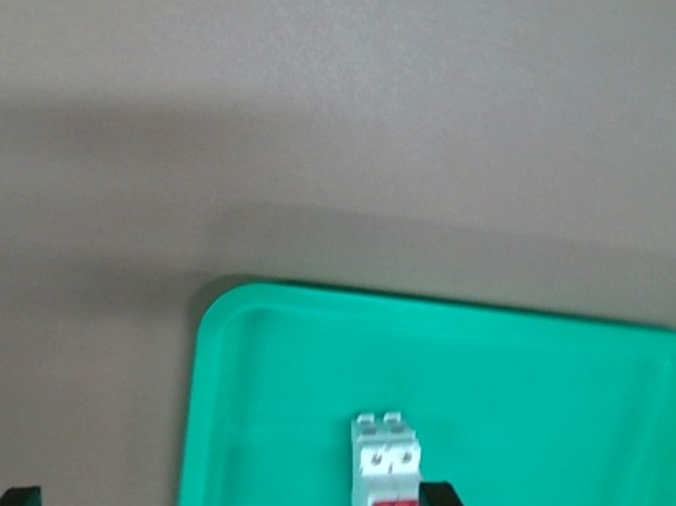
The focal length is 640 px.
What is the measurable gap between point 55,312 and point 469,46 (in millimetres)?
289

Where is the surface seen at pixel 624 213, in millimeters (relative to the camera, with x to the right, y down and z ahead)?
(172, -24, 404)

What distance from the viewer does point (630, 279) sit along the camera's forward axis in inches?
16.39

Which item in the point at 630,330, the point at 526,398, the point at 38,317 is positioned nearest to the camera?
the point at 38,317

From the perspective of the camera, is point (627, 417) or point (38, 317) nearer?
point (38, 317)

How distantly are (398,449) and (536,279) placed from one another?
13.5 cm

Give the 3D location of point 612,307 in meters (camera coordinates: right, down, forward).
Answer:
(0.172, 0.035, 0.420)

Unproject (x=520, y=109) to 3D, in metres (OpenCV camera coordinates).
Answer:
(0.104, -0.083, 0.380)

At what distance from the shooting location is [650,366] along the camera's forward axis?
432mm

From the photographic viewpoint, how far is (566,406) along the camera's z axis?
1.418 ft

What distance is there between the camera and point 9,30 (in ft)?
1.09

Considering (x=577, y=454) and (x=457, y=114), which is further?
(x=577, y=454)

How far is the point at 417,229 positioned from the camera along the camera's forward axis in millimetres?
391

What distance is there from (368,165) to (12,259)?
0.22 meters

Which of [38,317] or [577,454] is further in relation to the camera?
[577,454]

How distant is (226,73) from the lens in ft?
1.16

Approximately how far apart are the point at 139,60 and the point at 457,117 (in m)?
0.18

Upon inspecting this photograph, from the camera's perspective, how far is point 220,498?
418 millimetres

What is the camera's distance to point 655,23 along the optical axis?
37.8 centimetres

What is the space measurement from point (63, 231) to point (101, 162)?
0.05 m

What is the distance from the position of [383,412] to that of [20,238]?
0.25 meters

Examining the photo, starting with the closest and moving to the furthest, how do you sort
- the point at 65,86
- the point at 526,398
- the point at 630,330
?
1. the point at 65,86
2. the point at 630,330
3. the point at 526,398

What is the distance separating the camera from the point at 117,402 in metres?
0.40
